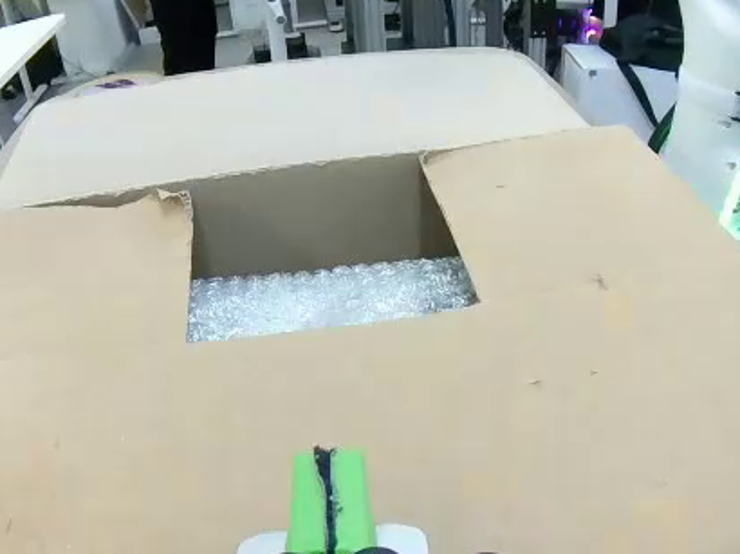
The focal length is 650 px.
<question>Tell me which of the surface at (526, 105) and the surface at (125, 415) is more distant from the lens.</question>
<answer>The surface at (526, 105)</answer>
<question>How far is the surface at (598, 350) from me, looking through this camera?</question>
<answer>About 20.6 centimetres</answer>
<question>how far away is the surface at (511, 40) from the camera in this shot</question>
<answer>About 215.1 centimetres</answer>
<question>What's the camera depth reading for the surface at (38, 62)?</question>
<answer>About 342.9 centimetres</answer>
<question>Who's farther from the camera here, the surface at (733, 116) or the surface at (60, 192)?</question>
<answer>The surface at (733, 116)</answer>
